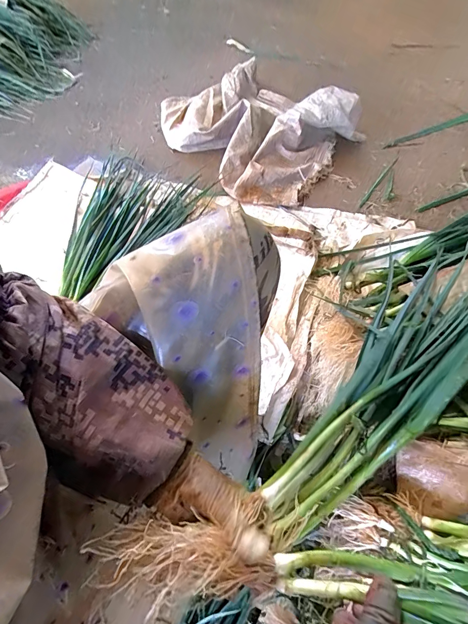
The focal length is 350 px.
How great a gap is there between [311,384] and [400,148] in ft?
2.29

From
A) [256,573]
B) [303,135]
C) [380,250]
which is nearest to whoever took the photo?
[256,573]

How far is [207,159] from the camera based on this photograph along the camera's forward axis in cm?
103.1

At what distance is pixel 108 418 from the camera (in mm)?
304

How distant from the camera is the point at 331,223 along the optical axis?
35.17 inches

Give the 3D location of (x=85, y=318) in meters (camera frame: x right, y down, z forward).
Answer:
(-0.142, 0.007, 0.333)

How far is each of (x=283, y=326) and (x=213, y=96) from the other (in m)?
0.85

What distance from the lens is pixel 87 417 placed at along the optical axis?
0.30 metres

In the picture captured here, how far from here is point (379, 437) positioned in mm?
421

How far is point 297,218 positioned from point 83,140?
0.78 m

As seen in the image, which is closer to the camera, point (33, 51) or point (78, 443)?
point (78, 443)

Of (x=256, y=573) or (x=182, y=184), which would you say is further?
(x=182, y=184)

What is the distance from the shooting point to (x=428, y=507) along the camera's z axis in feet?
1.40

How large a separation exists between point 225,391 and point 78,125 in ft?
3.98

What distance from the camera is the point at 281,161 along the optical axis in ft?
3.21

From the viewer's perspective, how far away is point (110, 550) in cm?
29.8

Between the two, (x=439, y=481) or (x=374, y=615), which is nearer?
(x=374, y=615)

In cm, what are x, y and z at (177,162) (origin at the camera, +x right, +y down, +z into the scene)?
(-17.3, -45.5, 105.9)

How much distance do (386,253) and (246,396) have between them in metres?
0.55

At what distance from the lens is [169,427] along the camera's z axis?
0.33m

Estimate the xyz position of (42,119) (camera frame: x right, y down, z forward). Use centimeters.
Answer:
(-67.0, -67.2, 121.8)

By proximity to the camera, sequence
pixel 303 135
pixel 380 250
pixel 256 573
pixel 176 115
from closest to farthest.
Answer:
pixel 256 573 < pixel 380 250 < pixel 303 135 < pixel 176 115

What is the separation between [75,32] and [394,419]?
179.4 cm
